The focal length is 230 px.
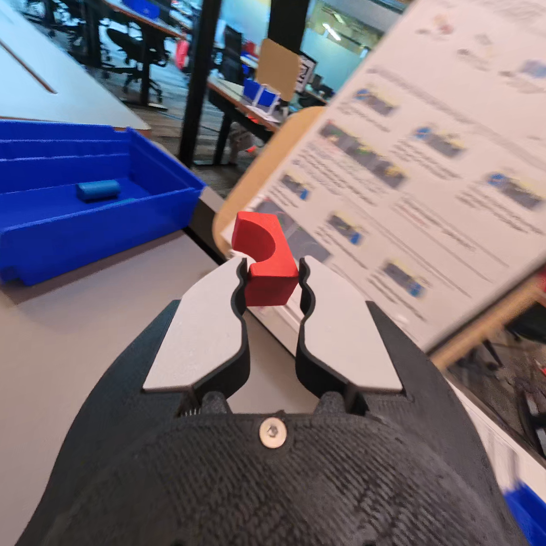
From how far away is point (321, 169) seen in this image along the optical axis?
292 mm

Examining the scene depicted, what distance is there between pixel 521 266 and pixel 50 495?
33.9cm

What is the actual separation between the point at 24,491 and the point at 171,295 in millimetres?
229

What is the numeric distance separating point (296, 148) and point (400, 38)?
0.533ft

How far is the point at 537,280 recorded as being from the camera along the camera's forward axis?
0.717 feet

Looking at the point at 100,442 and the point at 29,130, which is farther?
the point at 29,130

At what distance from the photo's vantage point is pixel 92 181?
1.482 feet

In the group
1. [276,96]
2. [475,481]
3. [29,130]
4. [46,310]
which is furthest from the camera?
[276,96]

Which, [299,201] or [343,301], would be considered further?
[299,201]

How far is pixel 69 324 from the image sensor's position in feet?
0.908

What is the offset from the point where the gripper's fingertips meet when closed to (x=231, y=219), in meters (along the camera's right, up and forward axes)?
(-0.062, 0.072, 0.193)

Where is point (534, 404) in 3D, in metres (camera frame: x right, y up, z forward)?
(2.067, -1.039, 1.809)

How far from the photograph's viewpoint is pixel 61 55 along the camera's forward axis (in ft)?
2.519

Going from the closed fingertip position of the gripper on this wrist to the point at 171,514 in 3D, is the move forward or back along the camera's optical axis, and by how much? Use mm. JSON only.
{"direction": "back", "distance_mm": 106}

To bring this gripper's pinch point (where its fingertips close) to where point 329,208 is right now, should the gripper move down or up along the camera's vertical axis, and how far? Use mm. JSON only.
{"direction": "up", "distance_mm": 74}

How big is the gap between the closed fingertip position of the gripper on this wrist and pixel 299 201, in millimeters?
183

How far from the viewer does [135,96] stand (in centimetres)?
276.6

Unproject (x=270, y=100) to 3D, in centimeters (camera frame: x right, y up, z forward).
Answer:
(-2.1, 134.7, 178.9)

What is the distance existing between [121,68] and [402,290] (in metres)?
4.072

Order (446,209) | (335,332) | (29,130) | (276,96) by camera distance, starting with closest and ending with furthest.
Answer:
(335,332)
(446,209)
(29,130)
(276,96)

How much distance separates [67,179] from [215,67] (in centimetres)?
522.9

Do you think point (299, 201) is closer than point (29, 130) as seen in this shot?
Yes

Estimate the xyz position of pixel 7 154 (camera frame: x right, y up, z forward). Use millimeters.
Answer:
(-388, 173, 335)

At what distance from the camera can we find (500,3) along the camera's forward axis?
0.775 feet

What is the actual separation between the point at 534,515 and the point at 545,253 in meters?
0.299

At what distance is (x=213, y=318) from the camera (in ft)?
0.277

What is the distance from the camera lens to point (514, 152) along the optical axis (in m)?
0.227
